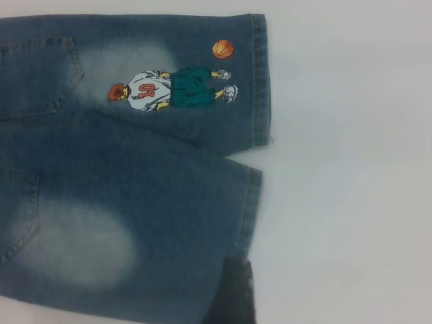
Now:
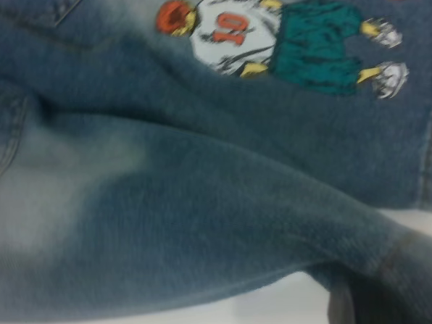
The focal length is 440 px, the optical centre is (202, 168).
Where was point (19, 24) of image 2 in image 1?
[39, 113]
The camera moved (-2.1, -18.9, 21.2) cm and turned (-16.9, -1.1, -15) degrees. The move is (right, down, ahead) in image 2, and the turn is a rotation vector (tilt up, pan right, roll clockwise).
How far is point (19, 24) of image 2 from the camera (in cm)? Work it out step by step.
Same point in image 1: (39, 113)
Lens distortion: small
Corrected for the turn = (39, 113) rotated by (16.9, 1.1, 15) degrees = (72, -71)
Disparity in y = -71 − 24 = -95 px
Pixels from centre = -71 − 168 = -239 px
Depth = (focal length × move down − pixels from centre × move ahead) / disparity = (440 × (-18.9) − (-239) × 21.2) / (-95) = (-8316 − (-5066.8)) / (-95) = -3249.2 / (-95) = 34.2 cm
